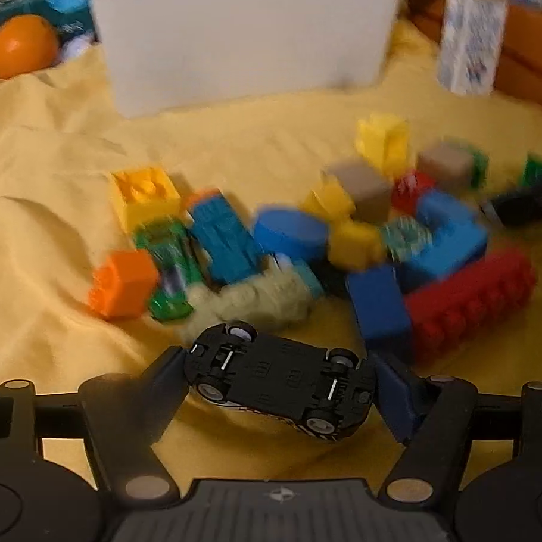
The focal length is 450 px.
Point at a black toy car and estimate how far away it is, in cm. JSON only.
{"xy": [277, 379], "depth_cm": 13.9}
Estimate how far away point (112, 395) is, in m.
0.090
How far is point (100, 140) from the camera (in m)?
0.301
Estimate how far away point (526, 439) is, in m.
0.068
